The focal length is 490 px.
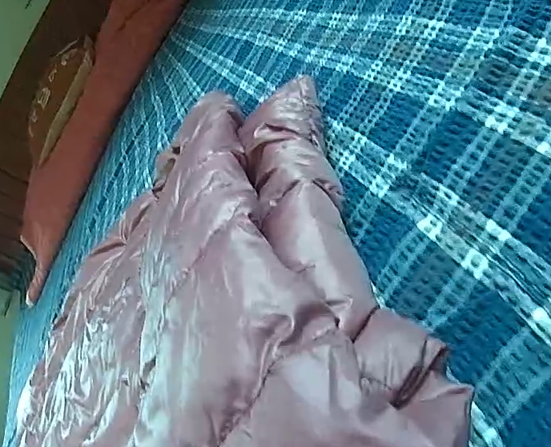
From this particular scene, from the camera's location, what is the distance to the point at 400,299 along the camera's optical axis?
0.146 meters

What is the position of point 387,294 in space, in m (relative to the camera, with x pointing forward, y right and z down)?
(0.151, 0.035, 0.022)

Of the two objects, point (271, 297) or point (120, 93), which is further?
point (120, 93)

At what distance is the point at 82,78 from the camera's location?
4.068 feet

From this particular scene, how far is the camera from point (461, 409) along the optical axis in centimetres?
9.4

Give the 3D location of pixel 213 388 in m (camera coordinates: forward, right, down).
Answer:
(0.118, -0.016, 0.041)

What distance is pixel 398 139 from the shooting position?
0.181 metres

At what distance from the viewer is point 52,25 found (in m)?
1.477

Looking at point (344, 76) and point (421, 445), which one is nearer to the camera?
point (421, 445)

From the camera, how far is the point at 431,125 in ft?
0.551

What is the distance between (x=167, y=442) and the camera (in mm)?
120

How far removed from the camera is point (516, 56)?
0.146 metres

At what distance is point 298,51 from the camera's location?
1.004ft

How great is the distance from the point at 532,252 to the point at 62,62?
1.383 m

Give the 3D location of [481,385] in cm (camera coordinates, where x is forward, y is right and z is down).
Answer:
(11.0, 5.2, 3.8)

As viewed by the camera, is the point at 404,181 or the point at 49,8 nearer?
the point at 404,181

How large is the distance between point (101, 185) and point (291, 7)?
641mm

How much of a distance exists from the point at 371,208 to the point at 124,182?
1.750 feet

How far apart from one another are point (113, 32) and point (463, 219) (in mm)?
1303

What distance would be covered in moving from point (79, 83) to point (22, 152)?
1.751ft

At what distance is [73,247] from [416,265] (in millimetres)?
918

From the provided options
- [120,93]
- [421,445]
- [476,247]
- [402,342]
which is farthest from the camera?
[120,93]

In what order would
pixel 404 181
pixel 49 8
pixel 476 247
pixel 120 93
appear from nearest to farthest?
pixel 476 247 → pixel 404 181 → pixel 120 93 → pixel 49 8
